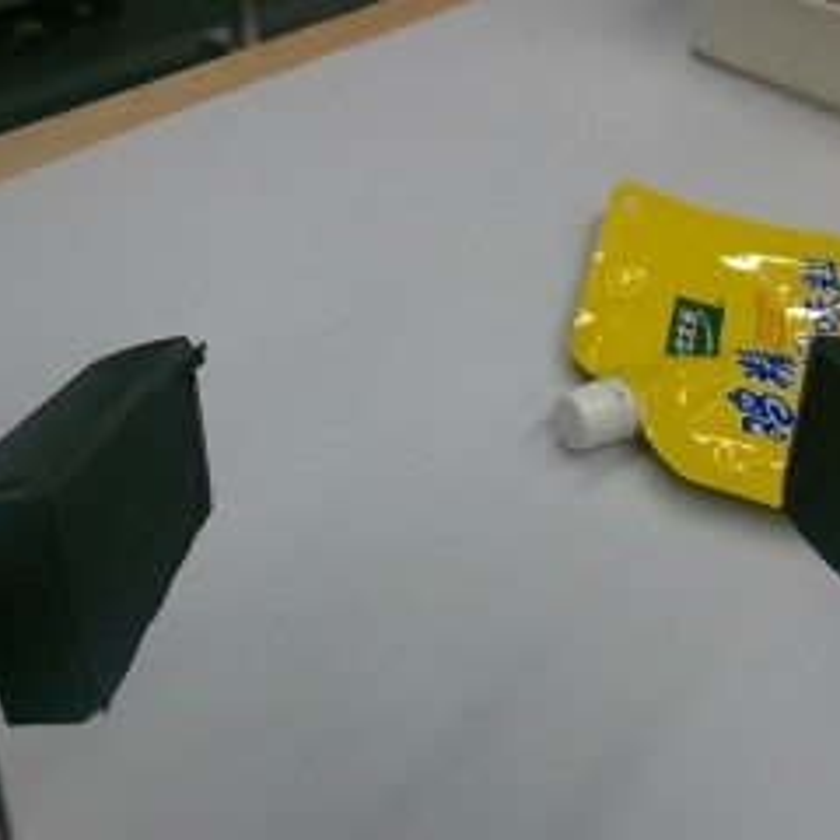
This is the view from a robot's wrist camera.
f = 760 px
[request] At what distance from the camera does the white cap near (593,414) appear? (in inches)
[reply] 9.4
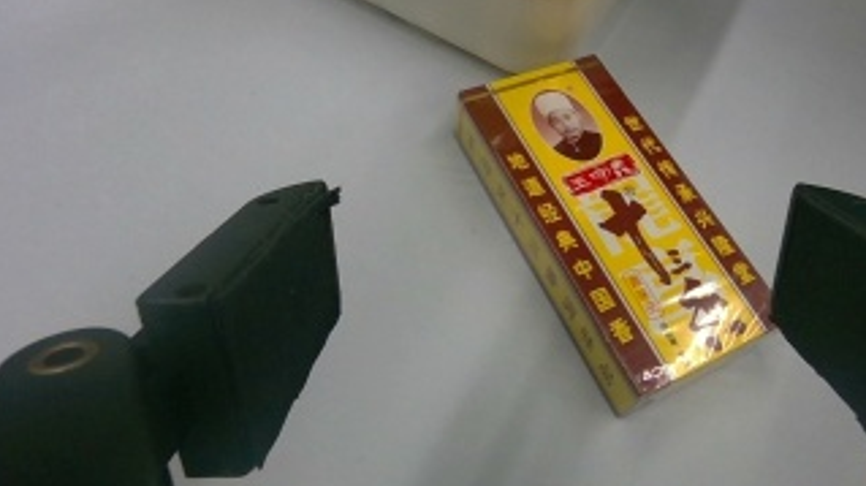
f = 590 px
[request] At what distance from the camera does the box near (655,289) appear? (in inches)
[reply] 7.0
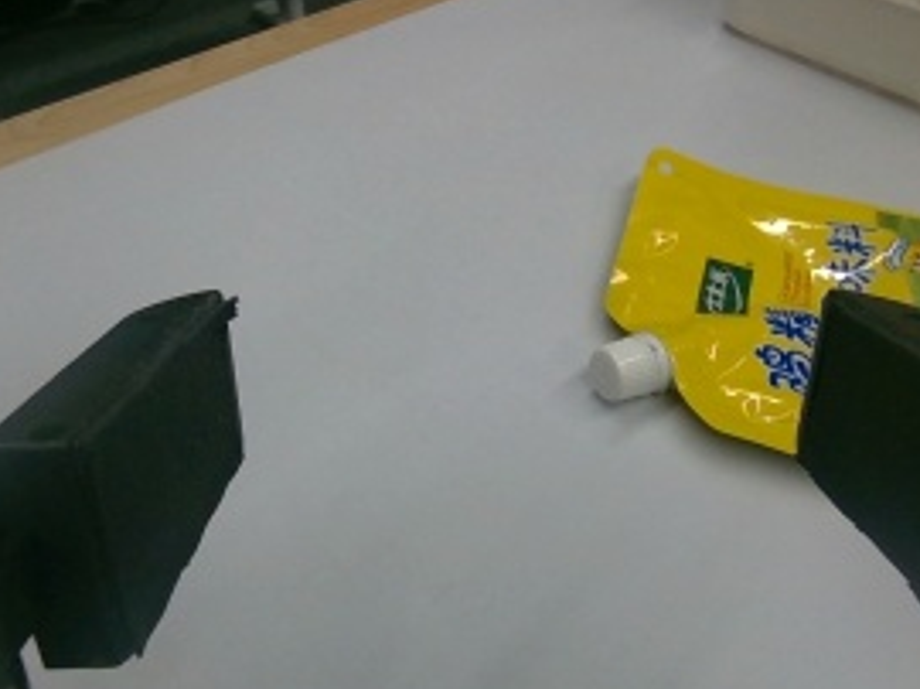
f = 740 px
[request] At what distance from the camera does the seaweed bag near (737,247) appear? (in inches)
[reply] 12.0
